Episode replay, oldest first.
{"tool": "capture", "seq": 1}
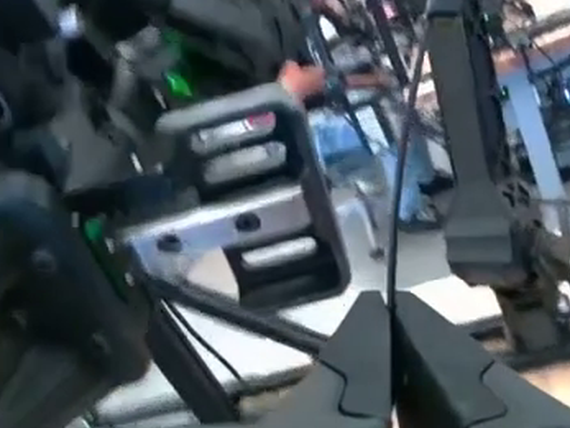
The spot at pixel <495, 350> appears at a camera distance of 501 millimeters.
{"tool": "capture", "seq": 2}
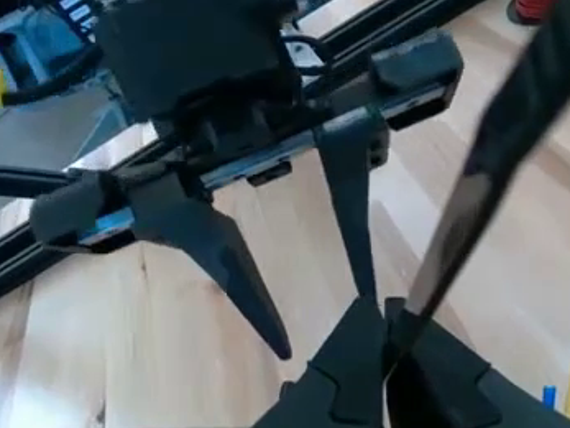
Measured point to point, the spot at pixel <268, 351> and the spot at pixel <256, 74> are 203 millimeters apart.
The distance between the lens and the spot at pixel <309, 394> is 65 millimeters.
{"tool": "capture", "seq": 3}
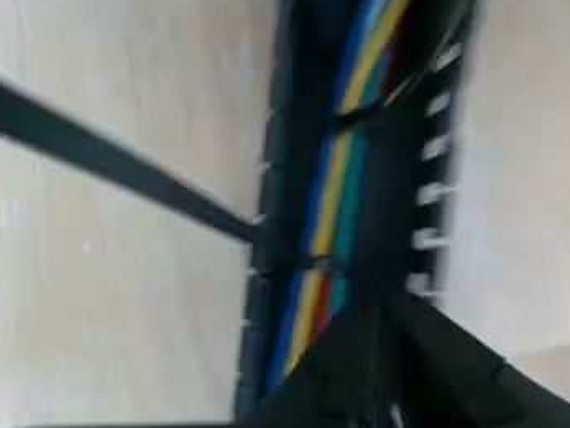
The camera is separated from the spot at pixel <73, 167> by 185 millimeters.
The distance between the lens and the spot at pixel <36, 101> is 185 millimeters.
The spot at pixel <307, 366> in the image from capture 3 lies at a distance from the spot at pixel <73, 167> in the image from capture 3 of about 139 millimeters.
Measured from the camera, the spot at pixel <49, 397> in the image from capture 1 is 125 millimeters away.
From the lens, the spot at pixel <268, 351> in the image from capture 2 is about 334 millimeters away.
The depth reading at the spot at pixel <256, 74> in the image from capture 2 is 180 millimeters.
